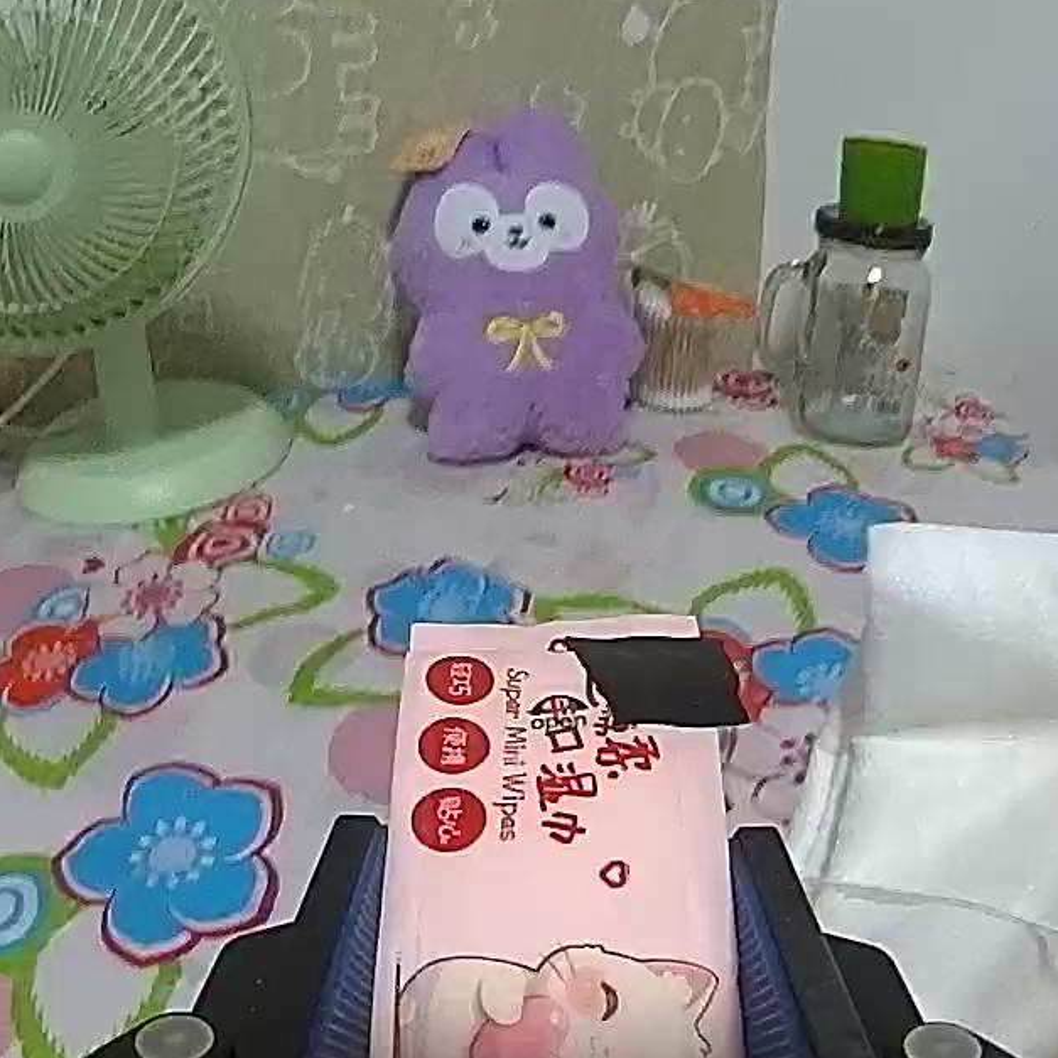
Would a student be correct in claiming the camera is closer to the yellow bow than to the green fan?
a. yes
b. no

b. no

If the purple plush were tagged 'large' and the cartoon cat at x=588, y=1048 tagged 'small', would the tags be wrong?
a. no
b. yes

a. no

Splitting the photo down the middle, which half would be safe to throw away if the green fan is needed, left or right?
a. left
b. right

b. right

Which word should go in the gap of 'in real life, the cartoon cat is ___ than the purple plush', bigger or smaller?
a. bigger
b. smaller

b. smaller

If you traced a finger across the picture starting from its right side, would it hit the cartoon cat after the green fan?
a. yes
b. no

b. no

